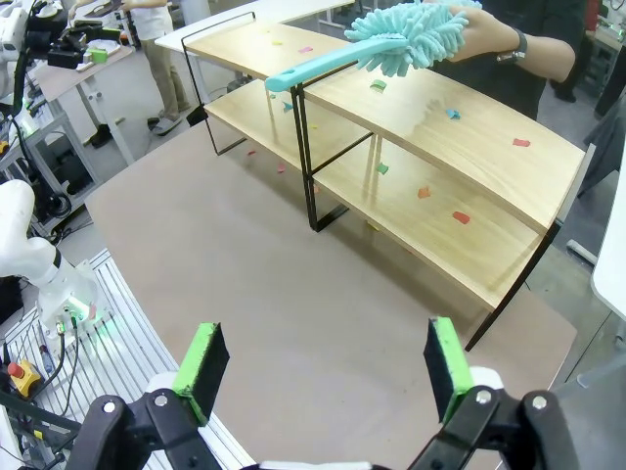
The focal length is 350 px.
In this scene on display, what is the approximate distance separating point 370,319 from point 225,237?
37.0cm

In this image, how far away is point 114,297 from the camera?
34.31 inches

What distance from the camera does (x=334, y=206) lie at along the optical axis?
2.652 feet

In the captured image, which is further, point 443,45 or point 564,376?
point 564,376

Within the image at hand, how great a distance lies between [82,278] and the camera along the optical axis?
834 mm

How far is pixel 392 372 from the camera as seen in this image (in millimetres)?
569

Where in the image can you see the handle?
(313, 71)

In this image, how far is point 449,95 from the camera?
46.6 cm

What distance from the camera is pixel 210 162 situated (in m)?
0.948

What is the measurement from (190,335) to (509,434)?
2.130ft

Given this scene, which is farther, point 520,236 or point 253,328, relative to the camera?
point 253,328

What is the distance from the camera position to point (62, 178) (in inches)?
80.40

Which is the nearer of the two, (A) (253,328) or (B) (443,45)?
(B) (443,45)

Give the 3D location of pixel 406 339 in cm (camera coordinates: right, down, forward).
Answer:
(16.7, 17.3, 60.3)

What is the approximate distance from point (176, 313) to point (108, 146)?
8.956 ft

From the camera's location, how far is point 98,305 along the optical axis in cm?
84.5

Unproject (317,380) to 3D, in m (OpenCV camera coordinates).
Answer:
(0.007, 0.236, 0.575)

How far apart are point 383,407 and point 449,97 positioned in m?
0.498
